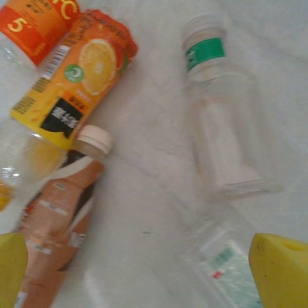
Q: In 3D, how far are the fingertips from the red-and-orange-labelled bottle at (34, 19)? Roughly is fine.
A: Straight-line range from the fingertips to the red-and-orange-labelled bottle at (34, 19): 9 in.
